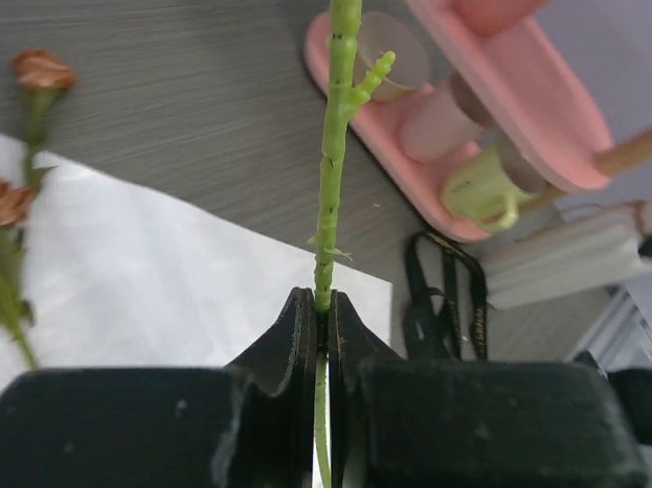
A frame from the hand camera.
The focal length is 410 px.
Prompt: is the point at <642, 296> further away than 100 cm from cam
Format: JSON
Response: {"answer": false}

Prompt: Tell me: the point at <52, 195> or the point at <554, 452>, which is nearer the camera? Format: JSON
Response: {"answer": "point at <554, 452>"}

Prompt: depth of the point at <481, 69>
Report lengths in centimeters. Format: JSON
Response: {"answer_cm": 40.6}

